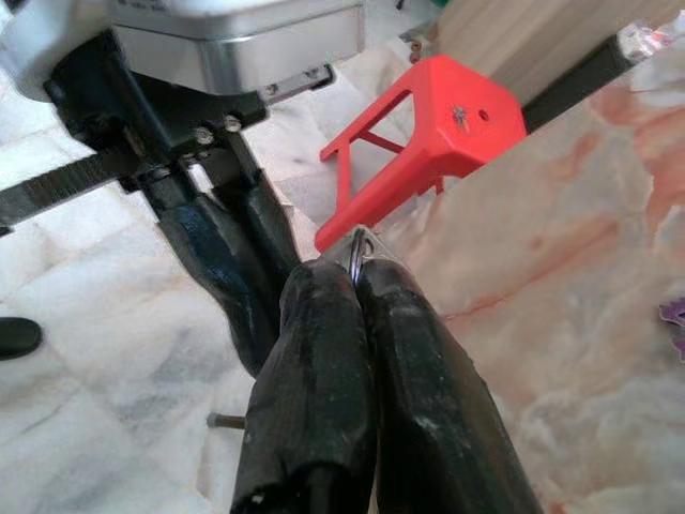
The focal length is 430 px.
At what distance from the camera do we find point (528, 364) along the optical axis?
0.314 metres

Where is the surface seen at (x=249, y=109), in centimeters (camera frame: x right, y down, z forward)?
(-2.9, -4.3, 13.3)

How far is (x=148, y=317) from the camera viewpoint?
824 mm

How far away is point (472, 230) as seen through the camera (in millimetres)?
405

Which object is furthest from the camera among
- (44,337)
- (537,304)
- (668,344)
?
(44,337)

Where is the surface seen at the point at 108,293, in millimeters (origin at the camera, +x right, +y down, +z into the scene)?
(-436, 81, 806)

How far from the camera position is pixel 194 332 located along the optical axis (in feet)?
2.798

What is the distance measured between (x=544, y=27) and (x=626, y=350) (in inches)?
44.13

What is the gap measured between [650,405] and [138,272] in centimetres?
83.4

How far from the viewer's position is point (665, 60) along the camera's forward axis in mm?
295

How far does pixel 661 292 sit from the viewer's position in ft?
0.831

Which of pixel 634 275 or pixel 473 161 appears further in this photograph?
pixel 473 161

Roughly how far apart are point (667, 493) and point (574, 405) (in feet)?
0.200

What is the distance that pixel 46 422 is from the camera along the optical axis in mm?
691

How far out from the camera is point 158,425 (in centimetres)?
76.2

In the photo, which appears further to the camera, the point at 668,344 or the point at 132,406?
the point at 132,406

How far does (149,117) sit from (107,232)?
83.9 cm

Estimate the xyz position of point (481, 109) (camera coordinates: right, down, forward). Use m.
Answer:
(0.280, -0.286, 0.885)

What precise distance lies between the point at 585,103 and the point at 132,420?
798 mm

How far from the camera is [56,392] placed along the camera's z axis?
712mm

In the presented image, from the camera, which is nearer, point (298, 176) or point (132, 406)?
point (132, 406)

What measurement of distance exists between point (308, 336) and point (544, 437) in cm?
28.7

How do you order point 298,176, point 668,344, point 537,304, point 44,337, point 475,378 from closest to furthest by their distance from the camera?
point 475,378 < point 668,344 < point 537,304 < point 44,337 < point 298,176
